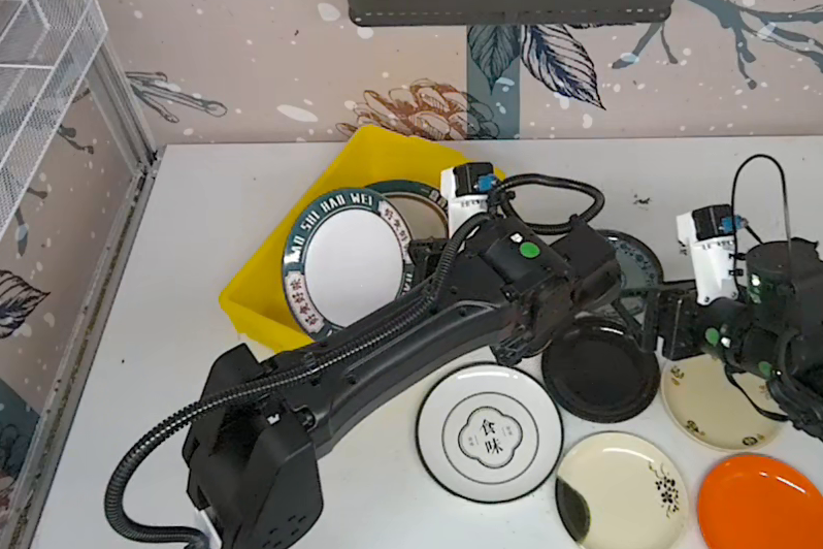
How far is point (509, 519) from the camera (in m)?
0.85
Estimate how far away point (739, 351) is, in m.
0.67
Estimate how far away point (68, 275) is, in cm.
114.8
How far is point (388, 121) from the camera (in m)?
1.27
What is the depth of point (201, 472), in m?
0.51
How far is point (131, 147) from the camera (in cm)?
125.2
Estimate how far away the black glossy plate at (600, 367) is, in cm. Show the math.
Physical span ≈ 15.2 cm
Opposite edges: (540, 367), (660, 367)
Span in the image = 660 − 540 = 120 px
Focal length ≈ 750 px
Depth = focal length × physical span ÷ span in the image = 750 × 15.2 ÷ 120 = 95.0 cm
